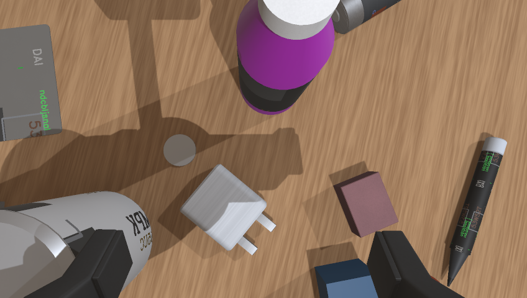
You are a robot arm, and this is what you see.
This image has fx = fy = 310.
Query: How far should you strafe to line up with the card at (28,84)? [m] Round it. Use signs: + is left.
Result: 0.17
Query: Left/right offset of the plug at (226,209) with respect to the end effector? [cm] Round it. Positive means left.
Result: 2
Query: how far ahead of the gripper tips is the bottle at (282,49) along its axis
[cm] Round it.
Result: 5
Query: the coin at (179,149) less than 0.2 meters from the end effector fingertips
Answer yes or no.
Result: yes
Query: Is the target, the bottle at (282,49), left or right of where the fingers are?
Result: right
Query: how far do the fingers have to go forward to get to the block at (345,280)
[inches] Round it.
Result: 2
